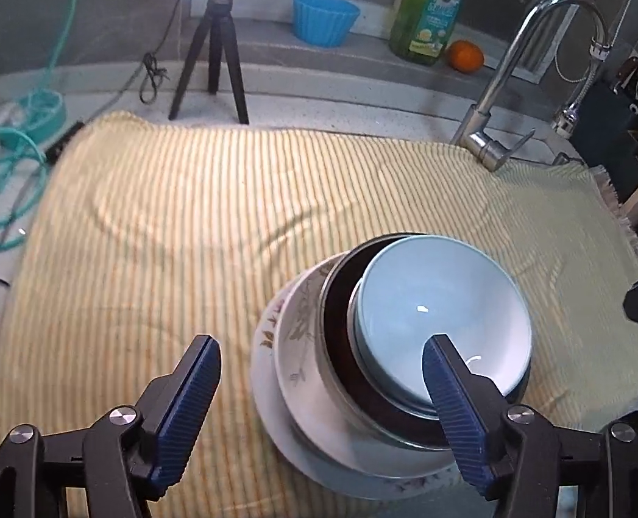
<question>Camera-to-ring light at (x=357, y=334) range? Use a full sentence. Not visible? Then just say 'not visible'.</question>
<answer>not visible</answer>
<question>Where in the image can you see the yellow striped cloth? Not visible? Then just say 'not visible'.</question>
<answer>(x=220, y=216)</answer>
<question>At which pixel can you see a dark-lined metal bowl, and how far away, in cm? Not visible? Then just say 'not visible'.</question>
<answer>(x=339, y=319), 20.4 cm</answer>
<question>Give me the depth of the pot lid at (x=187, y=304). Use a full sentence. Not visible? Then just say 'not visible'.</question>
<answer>not visible</answer>
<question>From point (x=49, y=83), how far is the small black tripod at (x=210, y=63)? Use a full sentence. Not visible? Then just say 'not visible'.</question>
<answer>In the real scene, point (x=49, y=83) and the small black tripod at (x=210, y=63) are separated by 27.7 cm, point to point.</answer>
